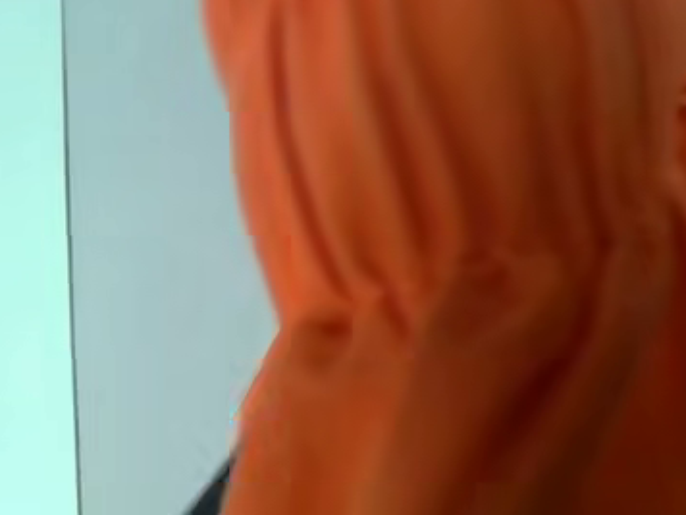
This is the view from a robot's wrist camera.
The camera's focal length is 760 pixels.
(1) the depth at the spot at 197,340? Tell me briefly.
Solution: Estimated at 0.285 m.
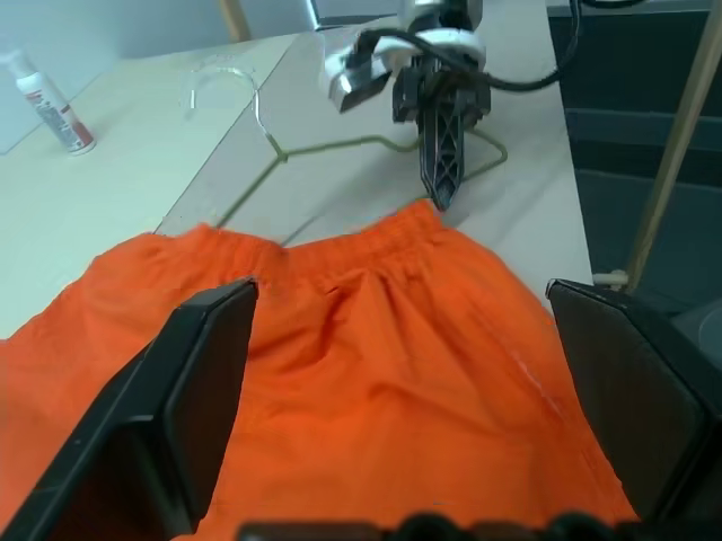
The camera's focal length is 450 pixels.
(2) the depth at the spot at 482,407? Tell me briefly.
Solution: Estimated at 0.230 m.
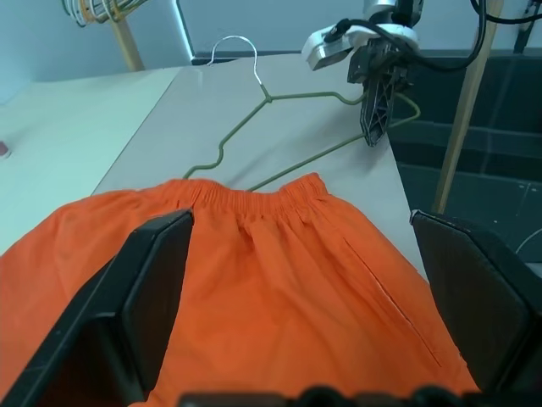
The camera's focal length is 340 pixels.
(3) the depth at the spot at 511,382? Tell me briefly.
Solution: Estimated at 0.064 m.
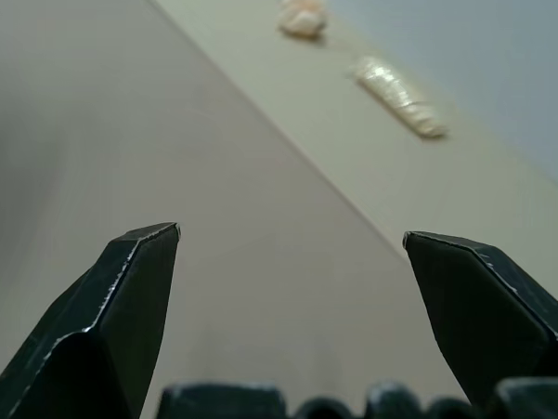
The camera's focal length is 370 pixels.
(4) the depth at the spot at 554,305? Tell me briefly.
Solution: Estimated at 0.062 m.
